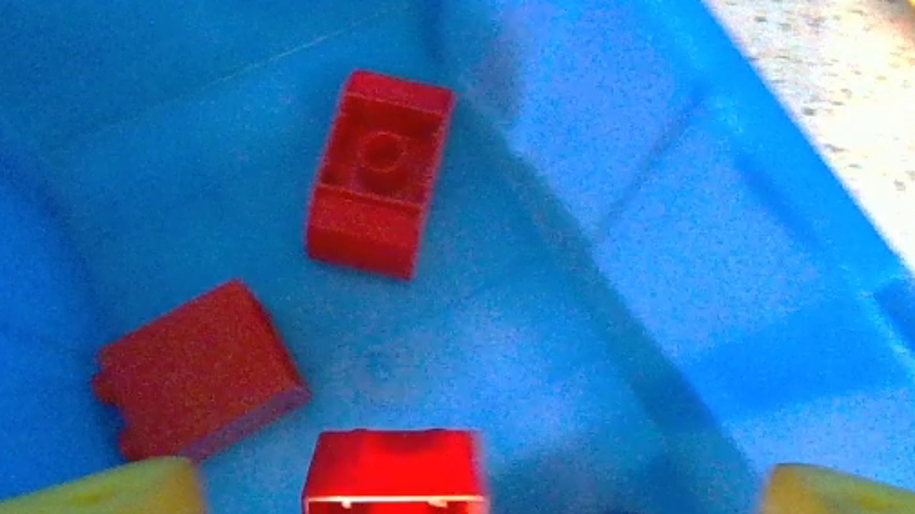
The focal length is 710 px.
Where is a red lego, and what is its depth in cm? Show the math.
Position in the image: (385, 146)
Edges: (355, 266), (399, 80)
Apparent span = sqrt((399 - 355)**2 + (266 - 80)**2) = 191 px
Physical span ~ 5.5 cm
Depth = focal length * physical span / apparent span = 710 * 5.5 / 191 = 20.4 cm
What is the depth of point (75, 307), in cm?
18.2
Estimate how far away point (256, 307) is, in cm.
18.1
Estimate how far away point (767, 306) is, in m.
0.134
